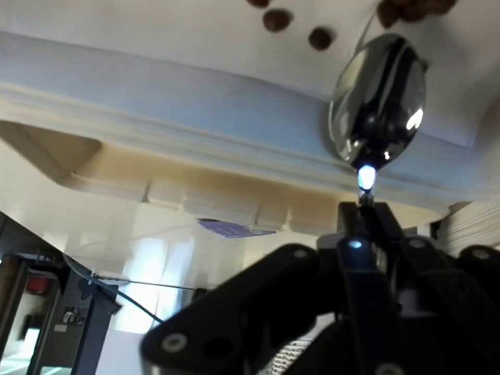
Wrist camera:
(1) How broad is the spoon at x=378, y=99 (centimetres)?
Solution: The spoon at x=378, y=99: about 3.7 centimetres.
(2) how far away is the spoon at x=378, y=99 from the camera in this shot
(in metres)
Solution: Looks like 0.139 metres.
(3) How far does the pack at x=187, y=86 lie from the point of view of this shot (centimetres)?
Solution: About 15.4 centimetres.
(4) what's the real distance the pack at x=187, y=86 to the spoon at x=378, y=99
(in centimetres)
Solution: Roughly 7.6 centimetres in a straight line.
